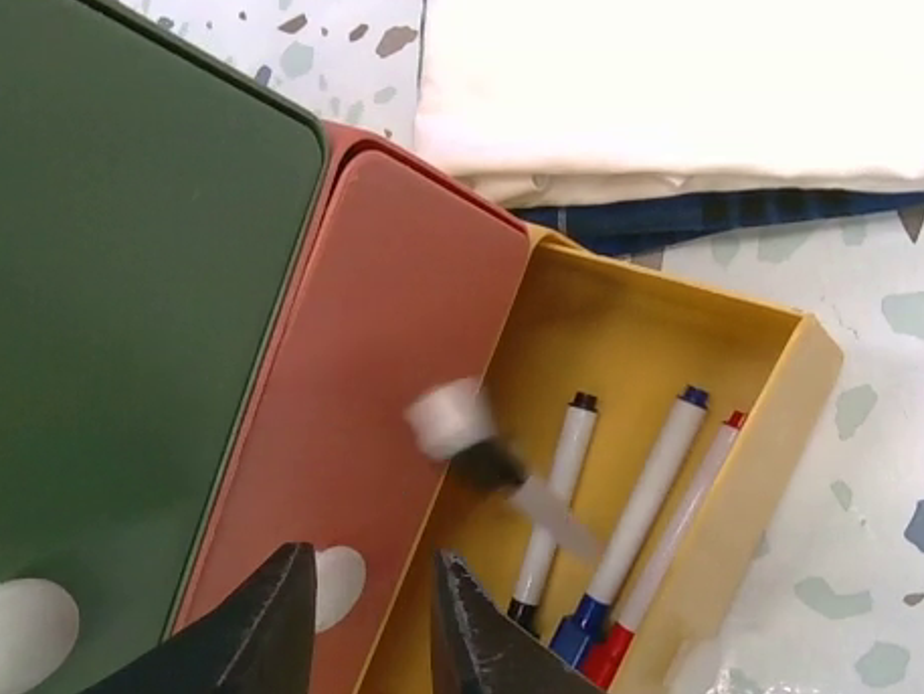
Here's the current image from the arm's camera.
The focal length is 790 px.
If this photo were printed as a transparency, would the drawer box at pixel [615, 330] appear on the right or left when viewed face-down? left
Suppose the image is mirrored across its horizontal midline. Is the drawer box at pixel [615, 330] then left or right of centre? right
